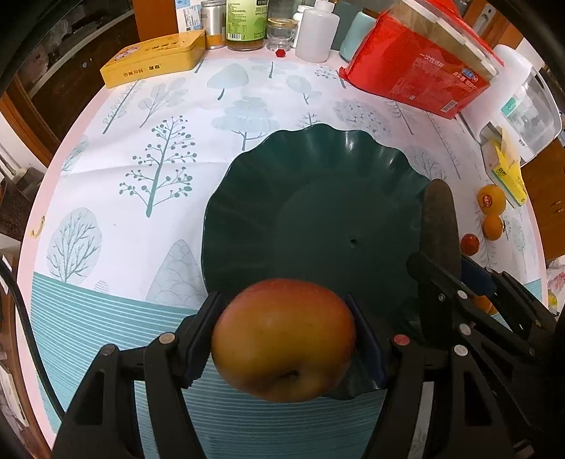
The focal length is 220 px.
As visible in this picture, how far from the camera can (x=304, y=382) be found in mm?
73

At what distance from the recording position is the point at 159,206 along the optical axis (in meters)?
0.18

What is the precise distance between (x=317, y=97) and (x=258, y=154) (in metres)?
0.16

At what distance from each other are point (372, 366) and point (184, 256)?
15.4 centimetres

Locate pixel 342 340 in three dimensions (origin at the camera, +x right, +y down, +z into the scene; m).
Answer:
(0.023, 0.043, 0.075)

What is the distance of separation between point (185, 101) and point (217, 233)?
205 millimetres

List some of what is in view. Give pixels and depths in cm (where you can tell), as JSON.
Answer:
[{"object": "plate", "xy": [318, 198], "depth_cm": 19.4}, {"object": "tin", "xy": [155, 58]}, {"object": "round red-yellow apple", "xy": [283, 340], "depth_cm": 7.0}]

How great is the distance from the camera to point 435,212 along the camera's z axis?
0.13 meters

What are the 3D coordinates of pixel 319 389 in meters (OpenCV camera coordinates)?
(0.016, 0.067, 0.073)

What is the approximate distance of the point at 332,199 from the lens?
0.20m

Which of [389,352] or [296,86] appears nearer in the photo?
[389,352]

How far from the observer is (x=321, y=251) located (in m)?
0.18

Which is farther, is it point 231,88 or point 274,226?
point 231,88

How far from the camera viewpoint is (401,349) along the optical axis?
0.06m

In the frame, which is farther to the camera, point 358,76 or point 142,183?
point 358,76

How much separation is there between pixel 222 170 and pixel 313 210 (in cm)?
9.4

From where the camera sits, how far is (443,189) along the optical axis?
137 millimetres

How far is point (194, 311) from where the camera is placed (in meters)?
0.15
